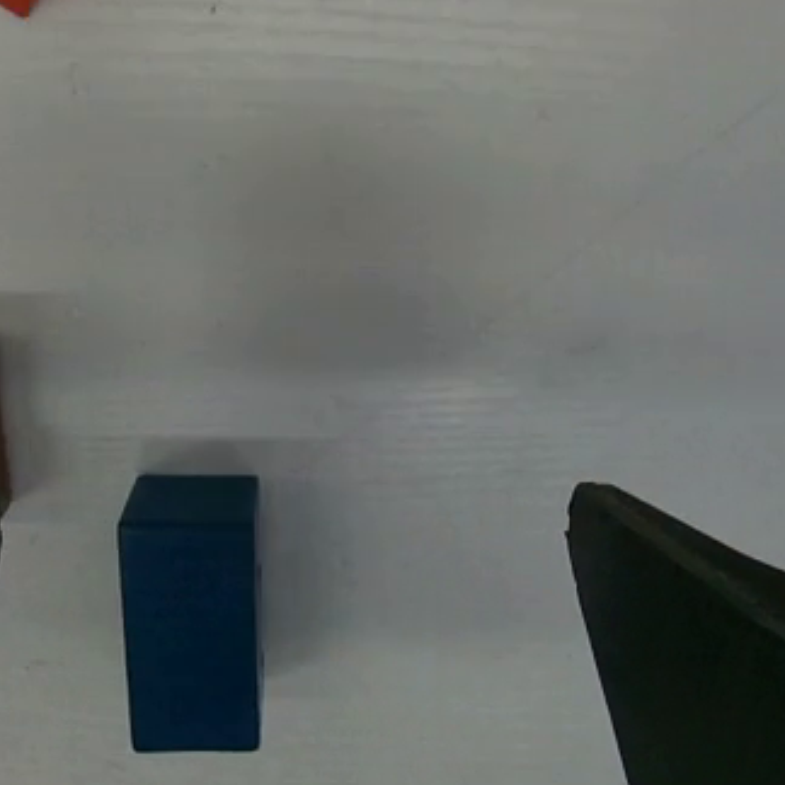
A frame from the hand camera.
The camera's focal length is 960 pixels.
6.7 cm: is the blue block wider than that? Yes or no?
No.
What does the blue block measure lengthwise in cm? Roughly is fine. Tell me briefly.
Around 6 cm long.
